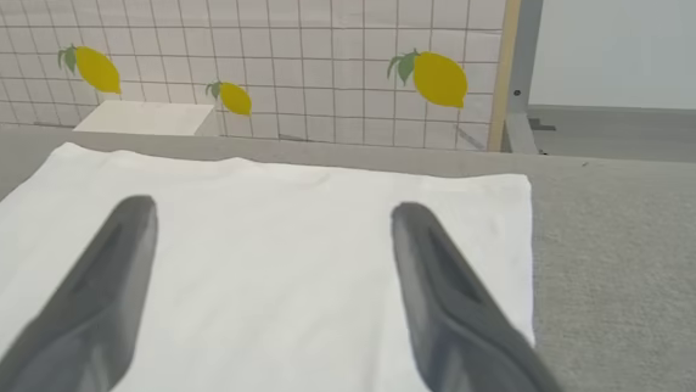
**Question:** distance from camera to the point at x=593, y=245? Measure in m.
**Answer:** 0.357 m.

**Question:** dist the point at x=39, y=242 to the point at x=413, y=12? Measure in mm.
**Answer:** 653 mm.

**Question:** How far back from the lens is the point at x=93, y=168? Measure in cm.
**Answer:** 42.4 cm.

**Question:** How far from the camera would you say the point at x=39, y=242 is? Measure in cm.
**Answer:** 35.2 cm.

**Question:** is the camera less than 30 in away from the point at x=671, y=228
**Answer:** Yes.

